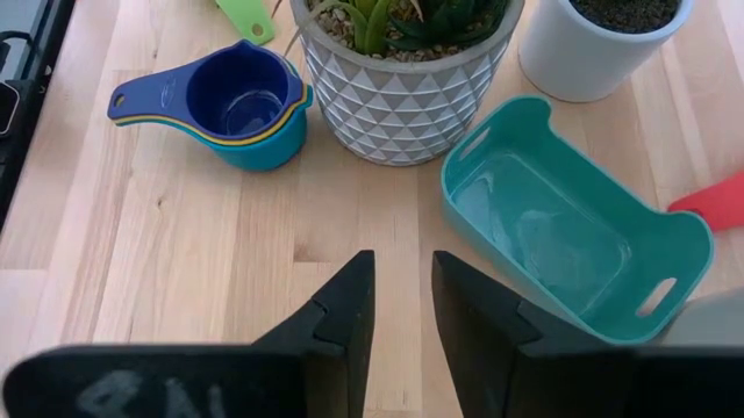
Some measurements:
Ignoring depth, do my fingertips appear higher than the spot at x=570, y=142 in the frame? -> No.
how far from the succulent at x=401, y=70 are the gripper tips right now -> About 116 mm.
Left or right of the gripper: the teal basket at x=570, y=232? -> Right.
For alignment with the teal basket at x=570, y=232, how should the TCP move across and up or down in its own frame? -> Right by 138 mm, down by 60 mm.
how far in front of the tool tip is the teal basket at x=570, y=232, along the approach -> About 162 mm.
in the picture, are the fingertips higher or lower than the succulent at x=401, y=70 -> Lower.
